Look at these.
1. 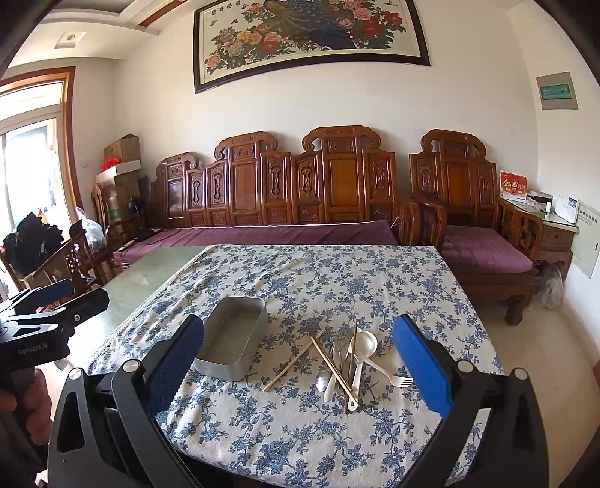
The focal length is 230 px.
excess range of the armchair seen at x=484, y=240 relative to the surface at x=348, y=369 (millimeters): 607
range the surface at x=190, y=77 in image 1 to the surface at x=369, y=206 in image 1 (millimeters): 1853
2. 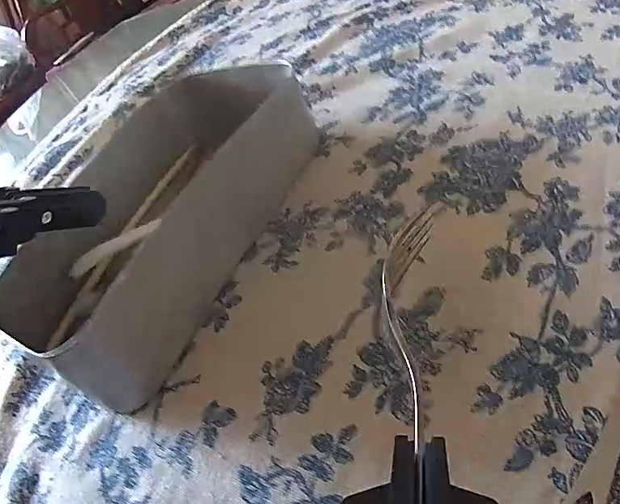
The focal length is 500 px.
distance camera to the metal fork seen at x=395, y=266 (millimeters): 217
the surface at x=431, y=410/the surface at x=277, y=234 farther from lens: surface at x=277, y=234
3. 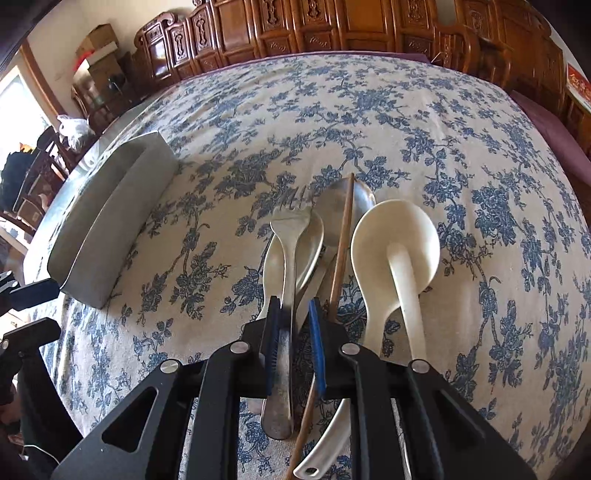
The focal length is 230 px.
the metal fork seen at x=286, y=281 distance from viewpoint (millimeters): 136
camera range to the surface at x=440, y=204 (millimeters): 148
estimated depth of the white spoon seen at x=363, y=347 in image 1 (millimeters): 426
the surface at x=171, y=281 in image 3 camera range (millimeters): 163
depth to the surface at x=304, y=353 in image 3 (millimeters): 120
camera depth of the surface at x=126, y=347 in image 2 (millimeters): 201
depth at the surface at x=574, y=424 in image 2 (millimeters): 143
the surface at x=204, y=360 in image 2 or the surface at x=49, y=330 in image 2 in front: surface at x=204, y=360 in image 2
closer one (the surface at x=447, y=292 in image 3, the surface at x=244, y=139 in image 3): surface at x=447, y=292 in image 3
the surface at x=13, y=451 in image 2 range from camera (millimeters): 236
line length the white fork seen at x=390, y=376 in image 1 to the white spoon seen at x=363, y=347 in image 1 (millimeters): 86
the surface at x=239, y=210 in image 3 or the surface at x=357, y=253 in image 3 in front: surface at x=357, y=253 in image 3
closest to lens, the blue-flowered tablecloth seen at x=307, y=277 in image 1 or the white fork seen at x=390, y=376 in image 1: white fork
